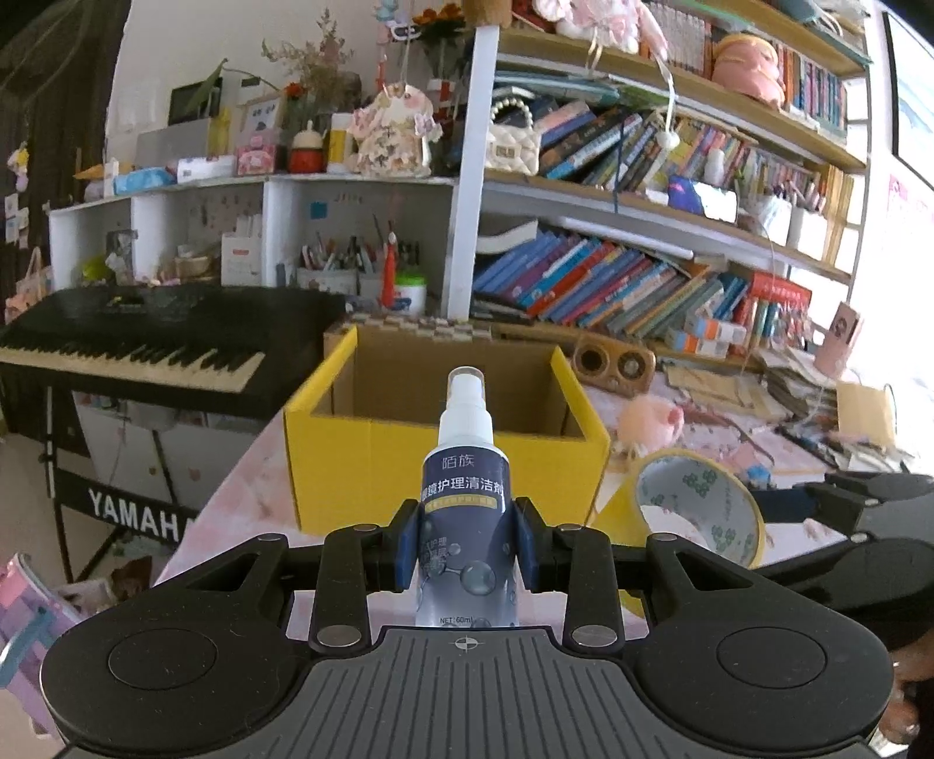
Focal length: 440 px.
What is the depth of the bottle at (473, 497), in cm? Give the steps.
True size ≈ 2.9 cm
Edges: (420, 498), (512, 497)
Size in pixels = √((512 - 420)² + (498 - 497)²) = 92 px
Depth = focal length · true size / size in pixels = 440 · 2.9 / 92 = 13.9 cm
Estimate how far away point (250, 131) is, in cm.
83.2
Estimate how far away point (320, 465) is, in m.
0.31
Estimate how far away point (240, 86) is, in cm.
81.0
